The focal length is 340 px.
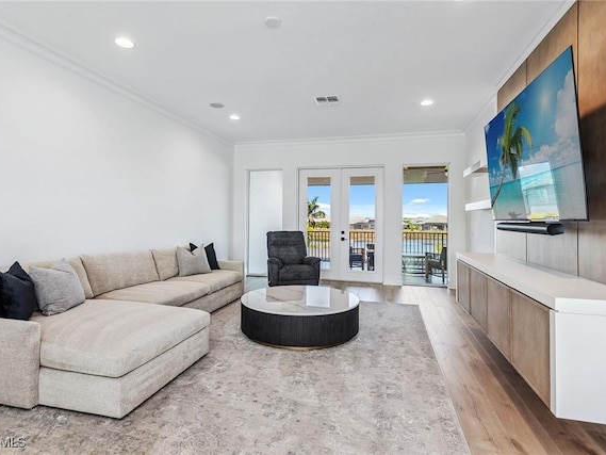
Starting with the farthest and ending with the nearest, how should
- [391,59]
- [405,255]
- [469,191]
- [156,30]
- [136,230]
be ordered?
[405,255]
[469,191]
[136,230]
[391,59]
[156,30]

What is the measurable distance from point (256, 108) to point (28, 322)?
141 inches

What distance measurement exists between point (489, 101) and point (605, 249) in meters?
2.96

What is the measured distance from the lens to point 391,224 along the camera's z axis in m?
6.05

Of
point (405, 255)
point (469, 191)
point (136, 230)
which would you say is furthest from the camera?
point (405, 255)

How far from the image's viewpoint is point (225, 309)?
429cm

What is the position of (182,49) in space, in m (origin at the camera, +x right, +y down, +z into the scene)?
(-1.08, -1.60, 2.98)

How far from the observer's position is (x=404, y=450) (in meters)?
1.72

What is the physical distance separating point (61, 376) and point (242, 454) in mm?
1211

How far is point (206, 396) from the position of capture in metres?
2.17

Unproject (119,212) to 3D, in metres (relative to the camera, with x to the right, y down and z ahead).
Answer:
(-2.14, -0.17, 3.85)

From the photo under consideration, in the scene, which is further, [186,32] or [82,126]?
[82,126]

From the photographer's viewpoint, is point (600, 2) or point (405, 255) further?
point (405, 255)

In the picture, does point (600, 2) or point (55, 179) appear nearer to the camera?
point (600, 2)

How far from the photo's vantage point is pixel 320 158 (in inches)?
251

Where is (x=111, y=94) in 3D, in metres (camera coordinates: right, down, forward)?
(-2.17, -1.50, 3.72)

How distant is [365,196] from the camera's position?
249 inches

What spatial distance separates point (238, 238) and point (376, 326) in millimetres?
3799

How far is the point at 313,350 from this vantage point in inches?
117

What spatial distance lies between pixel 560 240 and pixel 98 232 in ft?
13.8

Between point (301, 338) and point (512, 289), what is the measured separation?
1653 millimetres

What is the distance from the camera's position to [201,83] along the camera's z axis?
12.2 ft

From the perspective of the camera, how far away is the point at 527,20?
2613 millimetres
